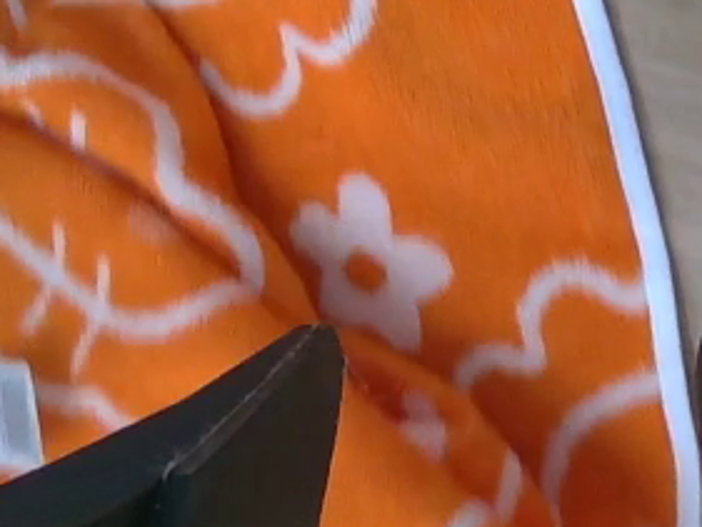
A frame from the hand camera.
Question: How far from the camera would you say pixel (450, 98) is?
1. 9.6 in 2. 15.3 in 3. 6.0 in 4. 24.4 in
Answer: 1.

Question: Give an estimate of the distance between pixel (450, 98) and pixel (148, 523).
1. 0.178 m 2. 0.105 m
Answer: 1.

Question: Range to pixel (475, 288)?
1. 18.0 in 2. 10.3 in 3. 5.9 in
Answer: 2.

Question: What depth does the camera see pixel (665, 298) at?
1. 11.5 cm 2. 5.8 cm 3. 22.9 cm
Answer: 3.

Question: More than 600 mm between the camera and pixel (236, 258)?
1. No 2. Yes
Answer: 1.

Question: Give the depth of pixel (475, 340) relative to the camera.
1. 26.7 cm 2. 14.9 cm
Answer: 1.

